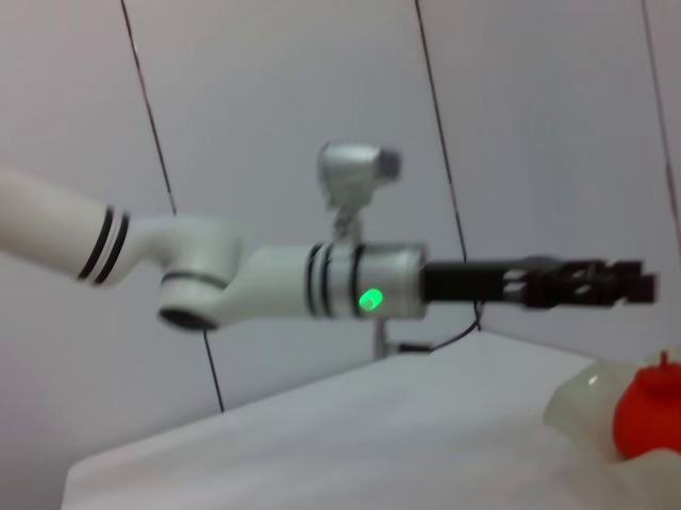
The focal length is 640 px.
(1) what depth is the orange at (647, 409) at
Report lengths in inches. Return JSON.
Solution: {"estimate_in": 18.8}
(2) How much distance separates the camera from the point at (578, 368)? Report lengths in inches. Return JSON.
Solution: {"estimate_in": 29.6}
(3) How far back from the lens is the point at (160, 337)? Report lengths in inches. Return JSON.
Solution: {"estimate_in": 33.5}
(4) I need to know: is the point at (557, 270) nearer the camera than the point at (387, 404) is? Return JSON.
Solution: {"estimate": true}
(5) Tell me if the point at (345, 466) is beyond 10 inches from the camera. Return JSON.
Solution: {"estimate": true}
(6) How far does the point at (642, 300) lie from the point of view of this shot? Report lengths in inches. Return JSON.
Solution: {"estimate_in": 17.7}
